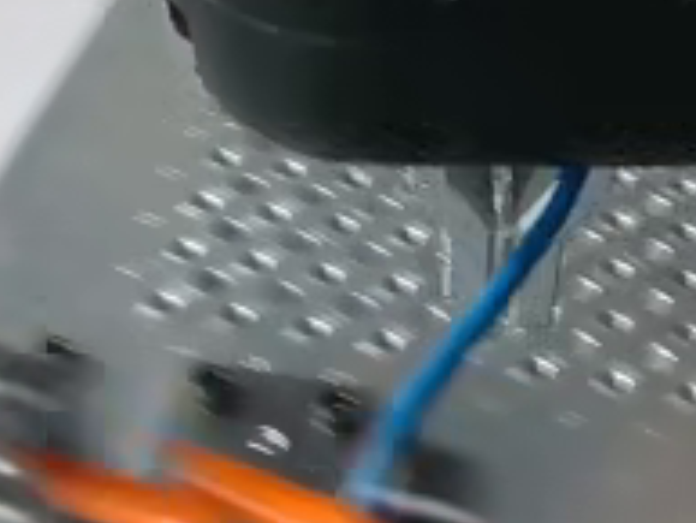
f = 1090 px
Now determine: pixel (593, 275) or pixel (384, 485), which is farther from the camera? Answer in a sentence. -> Pixel (593, 275) is deeper.
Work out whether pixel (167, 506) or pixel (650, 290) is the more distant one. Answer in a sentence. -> Pixel (650, 290) is the more distant one.
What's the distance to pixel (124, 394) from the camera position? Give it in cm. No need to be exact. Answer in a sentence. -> It's about 28cm away.
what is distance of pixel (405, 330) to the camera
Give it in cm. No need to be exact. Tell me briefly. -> Roughly 29cm from the viewpoint.
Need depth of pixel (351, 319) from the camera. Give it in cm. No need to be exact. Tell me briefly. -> Somewhere near 29cm.
